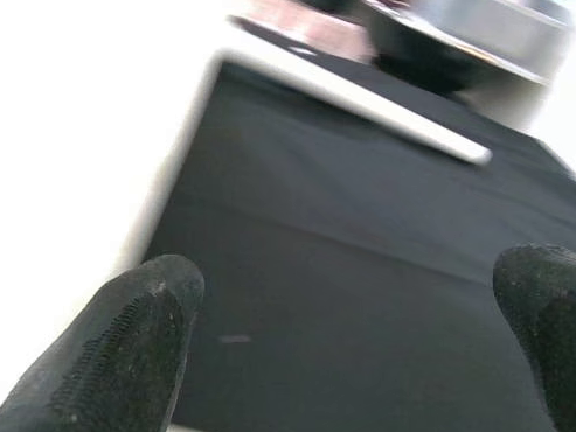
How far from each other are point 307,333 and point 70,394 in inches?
9.51

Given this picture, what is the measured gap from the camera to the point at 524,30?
0.86 m

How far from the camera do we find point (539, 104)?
0.90 metres

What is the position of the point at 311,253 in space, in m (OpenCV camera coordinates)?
(0.018, 0.029, 0.359)

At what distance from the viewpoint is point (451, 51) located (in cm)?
87.6

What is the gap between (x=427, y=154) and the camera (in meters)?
0.62

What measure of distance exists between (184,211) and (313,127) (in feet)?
0.82

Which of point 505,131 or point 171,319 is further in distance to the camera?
point 505,131

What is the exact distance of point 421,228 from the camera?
0.45 metres

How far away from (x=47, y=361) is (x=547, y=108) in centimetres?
100.2

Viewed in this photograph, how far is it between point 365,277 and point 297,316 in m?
0.08

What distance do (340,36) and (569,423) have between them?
4.160ft

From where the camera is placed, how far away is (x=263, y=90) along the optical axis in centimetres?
57.2

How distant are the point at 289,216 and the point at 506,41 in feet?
2.37

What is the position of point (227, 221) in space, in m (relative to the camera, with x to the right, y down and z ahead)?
(-0.044, 0.004, 0.351)

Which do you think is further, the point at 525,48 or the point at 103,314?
the point at 525,48

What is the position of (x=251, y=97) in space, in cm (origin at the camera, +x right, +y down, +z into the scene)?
(-4.0, -13.4, 54.1)

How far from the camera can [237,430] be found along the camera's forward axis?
0.23 meters

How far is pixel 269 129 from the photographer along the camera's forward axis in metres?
0.50

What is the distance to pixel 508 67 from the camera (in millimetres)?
887

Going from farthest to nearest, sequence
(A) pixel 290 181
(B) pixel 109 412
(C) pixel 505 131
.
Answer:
(C) pixel 505 131, (A) pixel 290 181, (B) pixel 109 412

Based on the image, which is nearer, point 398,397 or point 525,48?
point 398,397

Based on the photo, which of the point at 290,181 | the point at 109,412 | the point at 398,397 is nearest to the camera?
the point at 109,412
